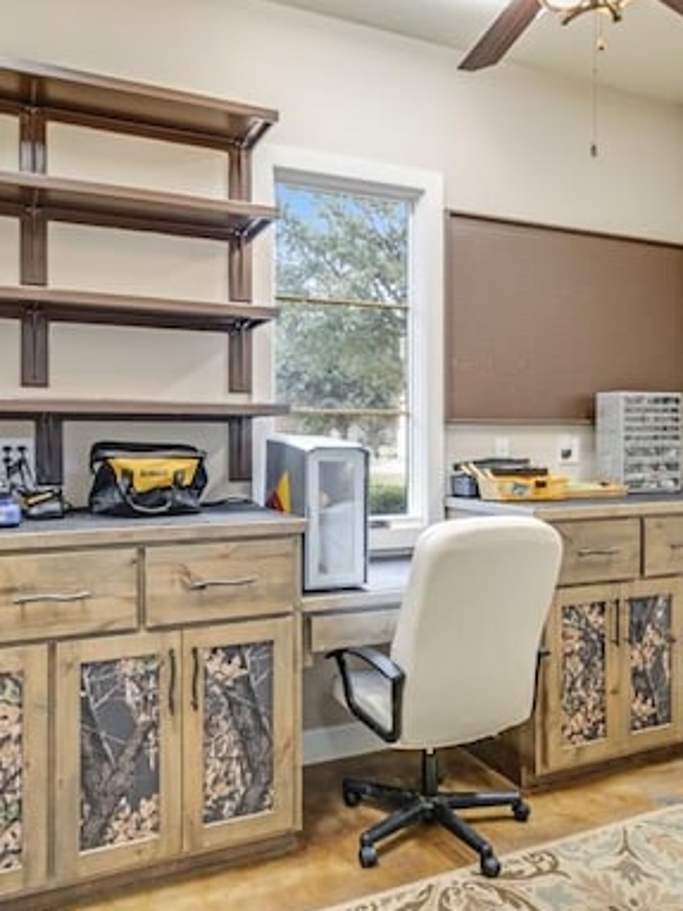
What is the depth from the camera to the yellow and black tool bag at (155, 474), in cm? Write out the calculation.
Opposite edges: (89, 472), (208, 475)
Real span across the view ≈ 35.6 cm
Span in the image = √((208 − 89)² + (475 − 472)²) = 119 px
Focal length ≈ 730 px
Depth = focal length × real span / span in the image = 730 × 35.6 / 119 = 218.4 cm
